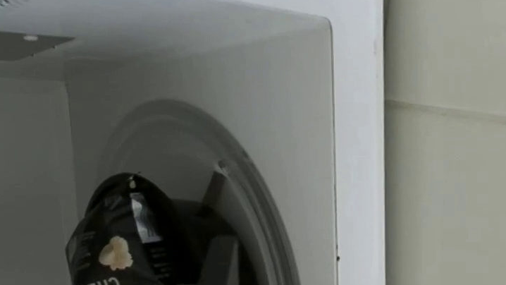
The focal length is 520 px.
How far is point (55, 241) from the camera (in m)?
0.53
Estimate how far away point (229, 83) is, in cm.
32.4
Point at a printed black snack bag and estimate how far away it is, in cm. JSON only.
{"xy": [131, 246], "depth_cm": 30.4}
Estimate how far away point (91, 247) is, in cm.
30.7
